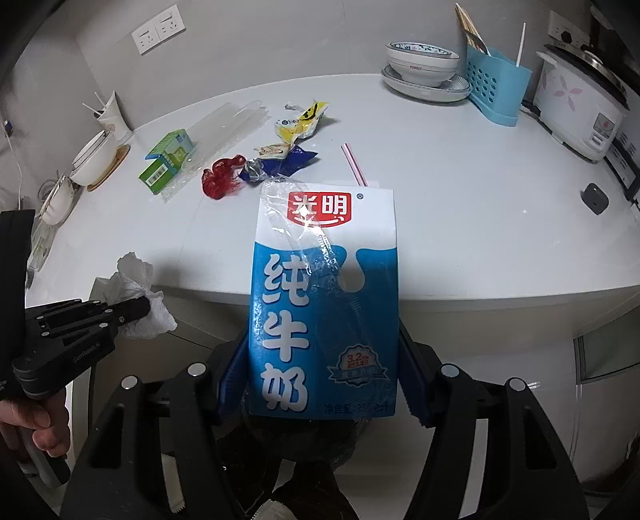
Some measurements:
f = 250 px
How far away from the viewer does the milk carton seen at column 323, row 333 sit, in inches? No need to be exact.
Roughly 4 in from the viewpoint.

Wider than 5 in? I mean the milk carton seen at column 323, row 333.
no

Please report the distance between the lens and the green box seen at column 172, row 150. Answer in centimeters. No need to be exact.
Estimated at 32 cm.

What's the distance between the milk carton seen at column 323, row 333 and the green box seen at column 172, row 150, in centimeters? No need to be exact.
roughly 40 cm

